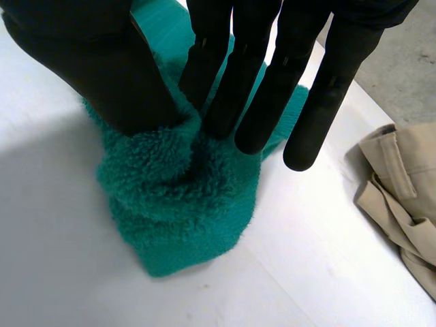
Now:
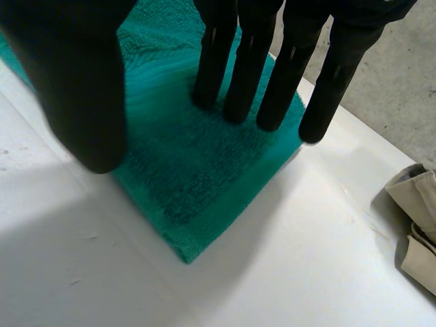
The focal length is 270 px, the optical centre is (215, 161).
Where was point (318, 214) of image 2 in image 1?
hidden
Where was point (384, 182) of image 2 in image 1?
[359, 138]
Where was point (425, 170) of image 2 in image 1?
[394, 130]
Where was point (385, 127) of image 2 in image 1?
[373, 86]
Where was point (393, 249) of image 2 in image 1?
[354, 190]
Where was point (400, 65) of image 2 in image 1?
[399, 26]
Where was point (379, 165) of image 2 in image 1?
[359, 122]
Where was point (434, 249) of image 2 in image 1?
[383, 191]
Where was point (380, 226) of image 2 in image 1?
[349, 172]
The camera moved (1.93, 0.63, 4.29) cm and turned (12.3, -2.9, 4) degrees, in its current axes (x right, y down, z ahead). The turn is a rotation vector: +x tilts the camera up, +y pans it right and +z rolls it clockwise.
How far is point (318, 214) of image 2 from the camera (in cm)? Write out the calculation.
In image 1: hidden, so can't triangulate
Depth ≈ 17.9 cm
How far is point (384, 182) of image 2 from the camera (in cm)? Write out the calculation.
In image 1: (359, 138)
Lens distortion: small
With the camera's turn undone = (359, 138) rotated by (-12.3, 2.9, -4) degrees = (377, 186)
Disparity in x = 377 − 384 = -7 px, too small to triangulate
Depth ≈ 29.0 cm
